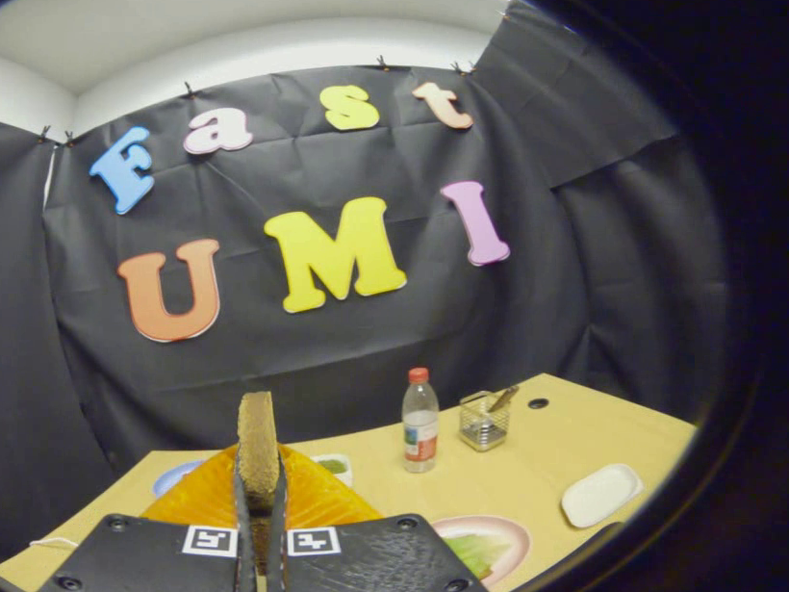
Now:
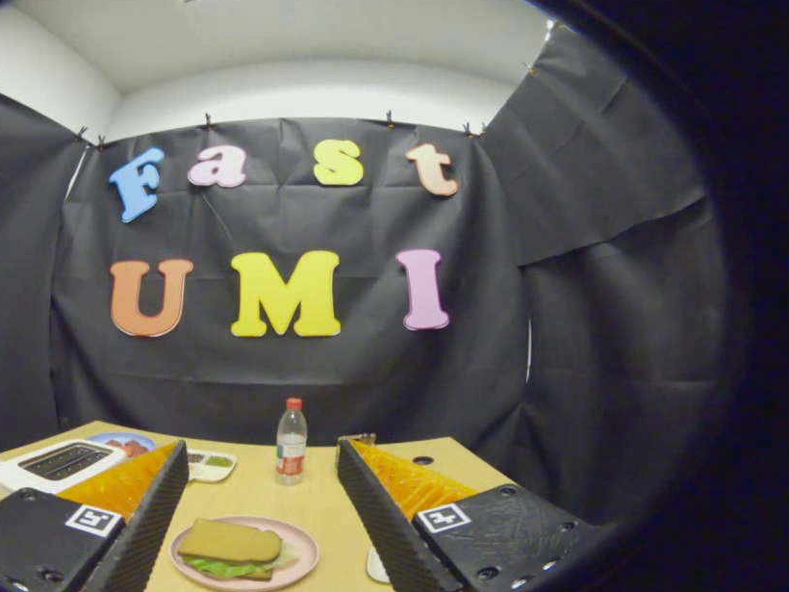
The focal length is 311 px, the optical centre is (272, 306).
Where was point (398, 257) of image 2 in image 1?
[443, 192]
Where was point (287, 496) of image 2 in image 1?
[433, 484]
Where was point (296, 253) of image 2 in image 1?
[337, 205]
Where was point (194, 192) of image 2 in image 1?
[197, 162]
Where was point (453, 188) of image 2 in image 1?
[469, 120]
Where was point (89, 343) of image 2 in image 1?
[118, 361]
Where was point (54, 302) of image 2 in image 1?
[62, 326]
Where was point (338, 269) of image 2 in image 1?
[386, 213]
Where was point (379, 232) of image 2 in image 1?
[415, 170]
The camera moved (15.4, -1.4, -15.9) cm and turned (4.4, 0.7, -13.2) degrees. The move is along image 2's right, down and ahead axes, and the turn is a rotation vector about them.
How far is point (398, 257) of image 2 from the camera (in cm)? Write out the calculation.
In image 1: (443, 192)
Lens distortion: too large to triangulate
Depth by eye ≈ 98.8 cm
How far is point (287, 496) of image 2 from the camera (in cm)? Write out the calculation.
In image 1: (433, 484)
Lens distortion: too large to triangulate
Depth by eye ≈ 51.5 cm
